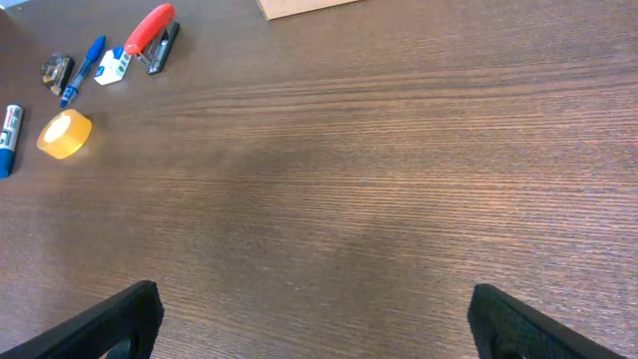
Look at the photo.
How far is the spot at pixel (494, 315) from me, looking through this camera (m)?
0.082
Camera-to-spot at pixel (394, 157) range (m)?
0.222
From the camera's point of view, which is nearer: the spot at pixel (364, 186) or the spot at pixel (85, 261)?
spot at pixel (364, 186)
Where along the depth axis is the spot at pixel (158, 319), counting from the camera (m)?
0.094
